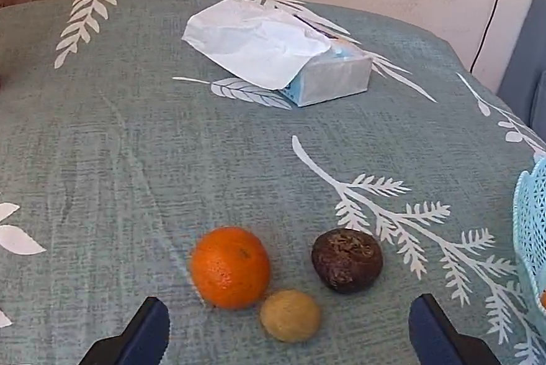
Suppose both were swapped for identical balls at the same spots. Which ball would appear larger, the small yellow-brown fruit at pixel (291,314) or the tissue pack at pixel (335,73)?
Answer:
the small yellow-brown fruit
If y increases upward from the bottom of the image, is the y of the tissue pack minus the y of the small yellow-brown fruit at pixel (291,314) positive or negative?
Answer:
positive
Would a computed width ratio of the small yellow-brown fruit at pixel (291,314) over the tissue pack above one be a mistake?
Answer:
yes
